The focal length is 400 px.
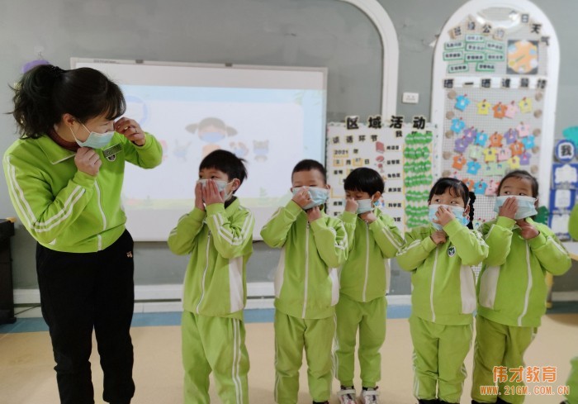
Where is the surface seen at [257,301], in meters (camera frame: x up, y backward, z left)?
(-0.78, -3.10, 0.25)

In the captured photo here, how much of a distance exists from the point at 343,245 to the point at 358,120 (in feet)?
5.41

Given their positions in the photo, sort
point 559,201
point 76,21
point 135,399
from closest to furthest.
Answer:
point 135,399 → point 76,21 → point 559,201

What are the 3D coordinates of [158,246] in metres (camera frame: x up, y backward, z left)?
(-0.34, -3.05, 0.99)

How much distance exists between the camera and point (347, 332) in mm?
1832

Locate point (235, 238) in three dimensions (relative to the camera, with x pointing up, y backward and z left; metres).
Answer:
(-0.14, -1.53, 0.20)

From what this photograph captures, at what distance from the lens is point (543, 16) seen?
3.09 meters

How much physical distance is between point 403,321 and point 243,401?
5.31 ft

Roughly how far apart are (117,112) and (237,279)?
0.76 m

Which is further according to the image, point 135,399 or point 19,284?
point 19,284

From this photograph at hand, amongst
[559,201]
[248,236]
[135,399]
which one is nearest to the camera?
[248,236]

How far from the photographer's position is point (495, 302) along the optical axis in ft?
5.51

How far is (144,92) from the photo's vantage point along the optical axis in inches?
112

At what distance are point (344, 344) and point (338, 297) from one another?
23 cm

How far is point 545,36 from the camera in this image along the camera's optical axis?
310cm

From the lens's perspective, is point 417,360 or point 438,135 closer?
point 417,360

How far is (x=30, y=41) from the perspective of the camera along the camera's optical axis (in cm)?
277

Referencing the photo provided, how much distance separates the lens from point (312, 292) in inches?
64.4

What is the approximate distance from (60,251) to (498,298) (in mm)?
1702

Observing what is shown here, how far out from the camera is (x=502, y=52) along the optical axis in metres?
3.06

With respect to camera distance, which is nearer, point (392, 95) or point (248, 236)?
point (248, 236)

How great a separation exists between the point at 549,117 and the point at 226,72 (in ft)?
8.36

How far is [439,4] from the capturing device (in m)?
3.01
